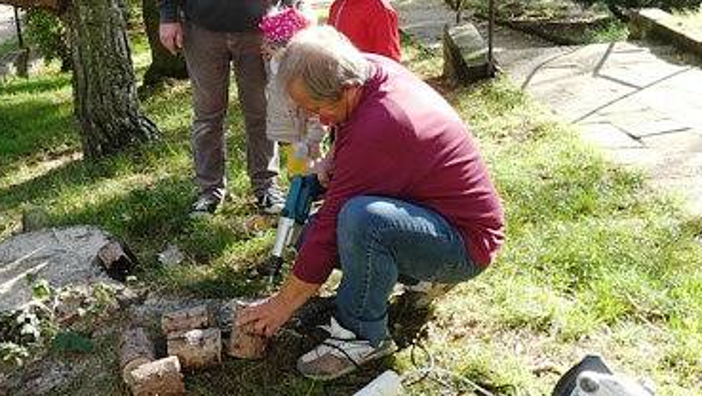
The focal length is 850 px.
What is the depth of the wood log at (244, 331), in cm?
292.4
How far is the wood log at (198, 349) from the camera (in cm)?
293.2
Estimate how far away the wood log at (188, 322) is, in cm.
309.0
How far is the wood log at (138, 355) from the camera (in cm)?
300.2
